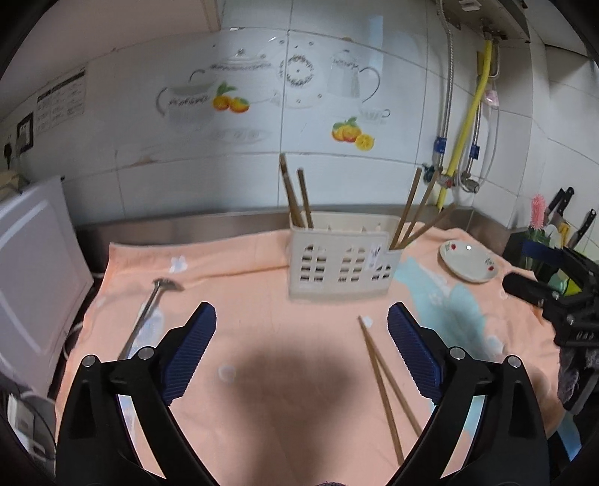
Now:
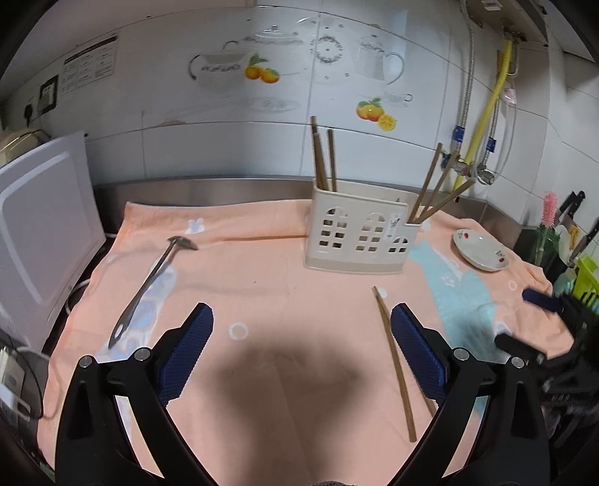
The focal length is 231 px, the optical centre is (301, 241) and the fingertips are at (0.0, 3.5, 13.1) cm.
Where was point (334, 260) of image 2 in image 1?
[317, 293]
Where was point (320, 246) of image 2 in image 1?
[302, 281]
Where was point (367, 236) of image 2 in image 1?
[348, 268]
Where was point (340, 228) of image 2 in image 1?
[320, 262]
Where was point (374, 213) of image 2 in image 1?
[353, 246]
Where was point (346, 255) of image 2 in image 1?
[329, 288]
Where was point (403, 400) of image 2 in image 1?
[390, 427]
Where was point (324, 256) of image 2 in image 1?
[306, 290]
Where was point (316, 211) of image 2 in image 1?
[294, 248]
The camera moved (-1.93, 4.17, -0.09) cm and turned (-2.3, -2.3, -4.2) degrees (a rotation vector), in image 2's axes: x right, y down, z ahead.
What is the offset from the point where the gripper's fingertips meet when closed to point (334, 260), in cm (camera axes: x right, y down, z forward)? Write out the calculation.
In image 1: (317, 293)
Lens distortion: small
Corrected for the turn = (317, 293) rotated by (2.3, 2.3, 4.2) degrees = (323, 285)
Parallax in y = 285 − 260 = 25 px
Pixels from centre = 285 − 241 = 44 px
Depth = (focal length × move down − pixels from centre × move ahead) / parallax = (231 × 4.17 − 44 × (-0.09)) / 25 = (963.27 − (-3.96)) / 25 = 967.23 / 25 = 38.7 cm
Right of the camera = (x − centre x) × depth / focal length = (334 − 301) × 38.7 / 231 = 5.5 cm
Down from the camera = (y − centre y) × depth / focal length = (260 − 241) × 38.7 / 231 = 3.2 cm
Offset = (right, down, depth) − fingertips = (5.5, 3.2, 38.7) − (0.0, 3.5, 13.1) = (5.5, -0.3, 25.6) cm
Between the fingers? no
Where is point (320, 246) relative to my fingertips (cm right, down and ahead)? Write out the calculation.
In image 1: (302, 281)
Lens distortion: small
Corrected for the turn = (302, 281) rotated by (2.3, 2.3, 4.2) degrees = (309, 272)
Parallax in y = 272 − 246 = 26 px
Pixels from centre = 272 − 241 = 31 px
Depth = (focal length × move down − pixels from centre × move ahead) / parallax = (231 × 4.17 − 31 × (-0.09)) / 26 = (963.27 − (-2.79)) / 26 = 966.06 / 26 = 37.2 cm
Right of the camera = (x − centre x) × depth / focal length = (320 − 301) × 37.2 / 231 = 3.1 cm
Down from the camera = (y − centre y) × depth / focal length = (246 − 241) × 37.2 / 231 = 0.8 cm
Offset = (right, down, depth) − fingertips = (3.1, 0.8, 37.2) − (0.0, 3.5, 13.1) = (3.1, -2.7, 24.1) cm
Between the fingers? no
